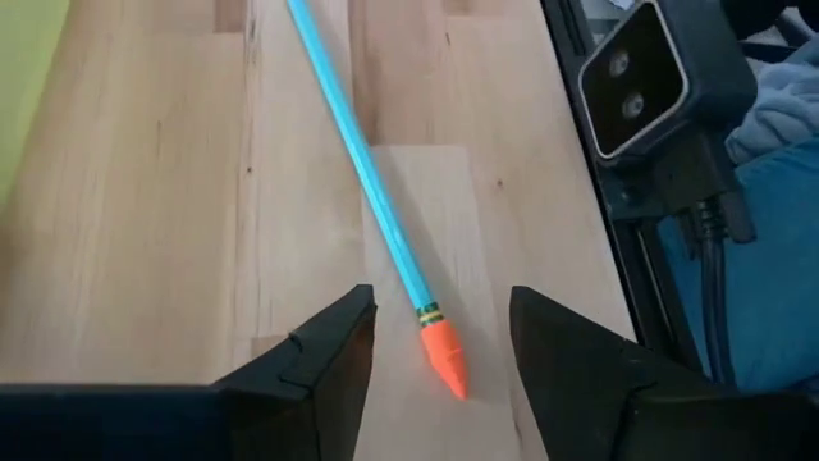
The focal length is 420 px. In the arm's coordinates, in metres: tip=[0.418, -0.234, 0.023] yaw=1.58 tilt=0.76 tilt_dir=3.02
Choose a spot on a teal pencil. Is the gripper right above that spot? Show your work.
Teal pencil: pixel (365, 168)
Going straight down, the gripper lands at: (432, 327)
Error right in the image ≈ -0.023 m
Error up in the image ≈ 0.059 m
Image right, in the arm's axes = (cos(yaw), sin(yaw)) = (cos(1.58), sin(1.58)) = (-0.009, 1.000)
Image up, in the arm's axes = (-sin(yaw), cos(yaw)) = (-1.000, -0.009)
Move = error right × image right + error up × image up = -0.023 × (-0.009, 1.000) + 0.059 × (-1.000, -0.009) = (-0.059, -0.024) m
New position = tip + move = (0.418, -0.234) + (-0.059, -0.024) = (0.359, -0.258) m
Distance to move = √((-0.059)² + (-0.024)²) = 0.064 m
Lined up (within 0.02 m)? 0.064 ≥ 0.02, so no
